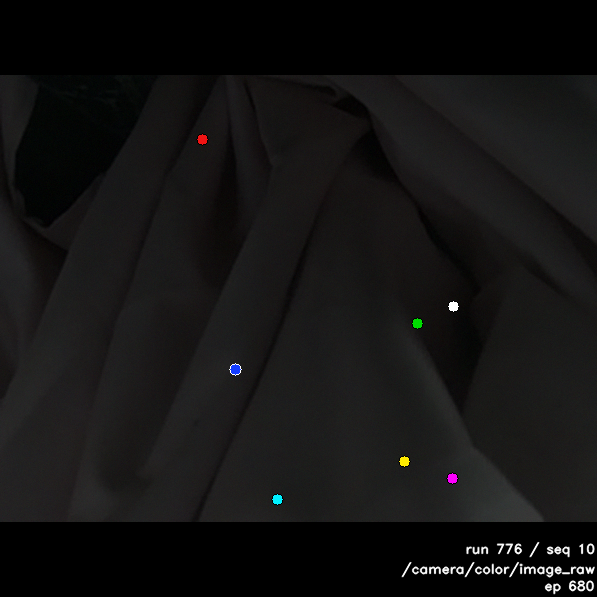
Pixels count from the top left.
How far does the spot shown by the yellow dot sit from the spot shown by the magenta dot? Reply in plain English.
My estimate is 0.005 metres.

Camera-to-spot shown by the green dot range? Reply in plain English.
0.089 metres or so.

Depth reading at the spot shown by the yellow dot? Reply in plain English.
Depth: 0.079 metres.

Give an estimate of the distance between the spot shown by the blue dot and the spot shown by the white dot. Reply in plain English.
I get 0.025 metres.

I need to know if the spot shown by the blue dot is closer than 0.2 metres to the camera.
Yep.

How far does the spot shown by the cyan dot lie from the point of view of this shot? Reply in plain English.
Around 0.082 metres.

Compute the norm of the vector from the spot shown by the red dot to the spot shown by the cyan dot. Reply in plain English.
Around 0.043 metres, point to point.

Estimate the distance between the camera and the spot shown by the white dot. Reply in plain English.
About 0.091 metres.

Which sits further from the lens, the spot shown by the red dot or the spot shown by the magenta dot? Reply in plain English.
The spot shown by the red dot is deeper.

